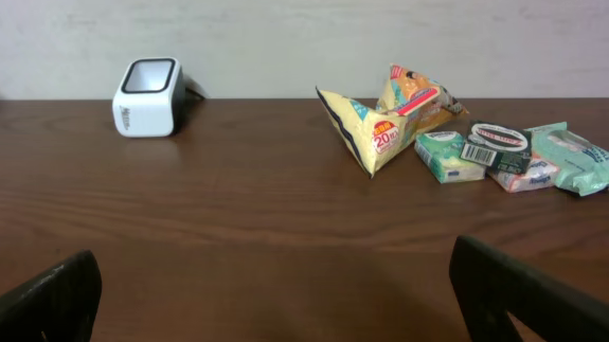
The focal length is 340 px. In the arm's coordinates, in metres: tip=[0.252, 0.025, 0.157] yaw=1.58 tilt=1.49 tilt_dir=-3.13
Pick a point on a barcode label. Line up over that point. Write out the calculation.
Barcode label: at (476, 155)
Spot straight below the gripper: below the picture
Gap right in the picture ≈ 0.222 m
Gap up in the picture ≈ 0.261 m
Picture right, in the arm's axes = (cos(yaw), sin(yaw)) = (cos(1.58), sin(1.58)) = (-0.009, 1.000)
Picture up, in the arm's axes = (-sin(yaw), cos(yaw)) = (-1.000, -0.009)
Move = gap right · picture right + gap up · picture up = 0.222 · (-0.009, 1.000) + 0.261 · (-1.000, -0.009) = (-0.263, 0.220) m
Goal = tip + move = (0.252, 0.025) + (-0.263, 0.220) = (-0.011, 0.245) m
Length of the move = √((-0.263)² + 0.220²) = 0.343 m
Already lined up (within 0.02 m)? 0.343 ≥ 0.02, so no
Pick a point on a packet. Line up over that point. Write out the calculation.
Packet: at (379, 130)
Spot straight below the gripper: below the picture
Gap right in the picture ≈ 0.125 m
Gap up in the picture ≈ 0.298 m
Picture right, in the arm's axes = (cos(yaw), sin(yaw)) = (cos(1.58), sin(1.58)) = (-0.009, 1.000)
Picture up, in the arm's axes = (-sin(yaw), cos(yaw)) = (-1.000, -0.009)
Move = gap right · picture right + gap up · picture up = 0.125 · (-0.009, 1.000) + 0.298 · (-1.000, -0.009) = (-0.299, 0.122) m
Goal = tip + move = (0.252, 0.025) + (-0.299, 0.122) = (-0.047, 0.147) m
Length of the move = √((-0.299)² + 0.122²) = 0.323 m
Already lined up (within 0.02 m)? 0.323 ≥ 0.02, so no
